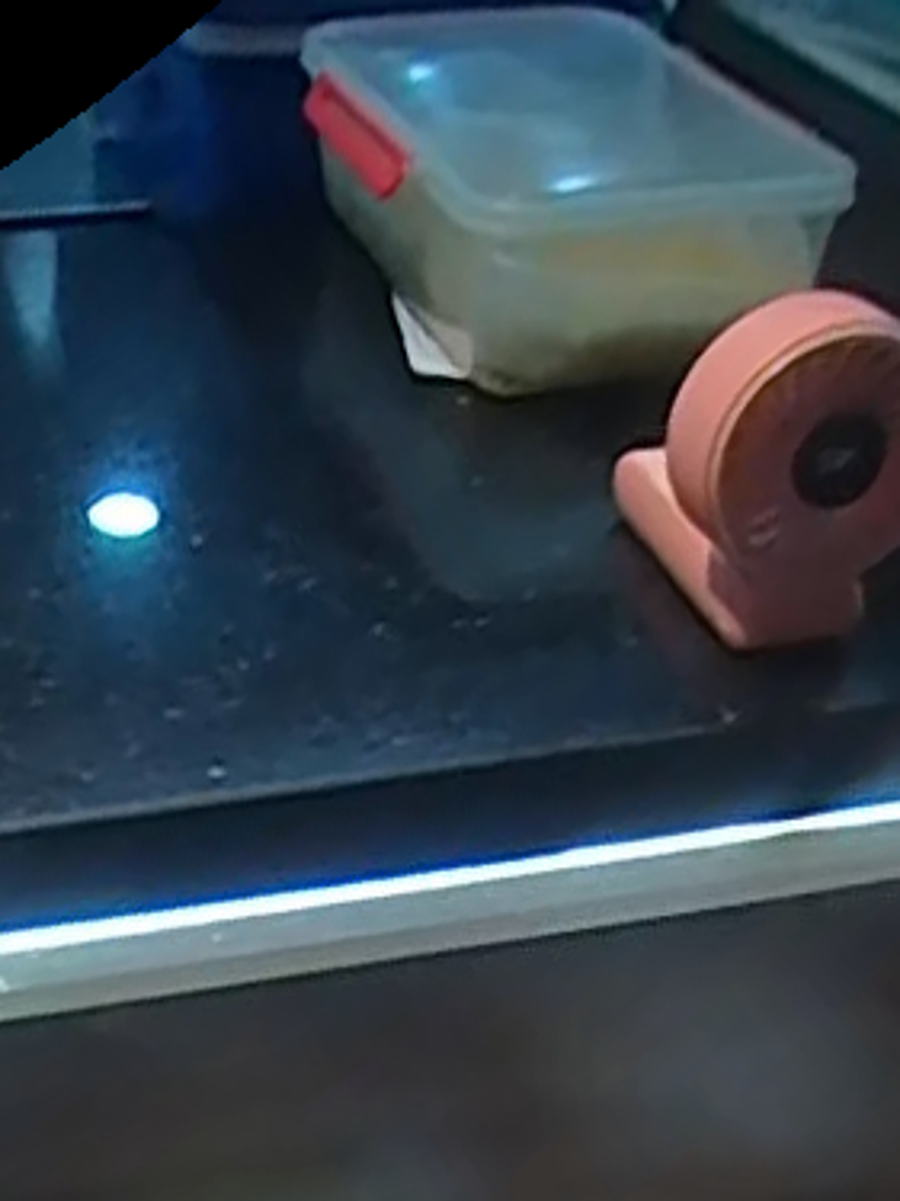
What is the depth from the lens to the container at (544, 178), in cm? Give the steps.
Edge pixels: (321, 185), (854, 185)
True size across the view ≈ 22.5 cm
Size in pixels = 854 - 321 = 533 px
Focal length ≈ 1840 px
Depth = focal length · true size / size in pixels = 1840 · 22.5 / 533 = 77.7 cm
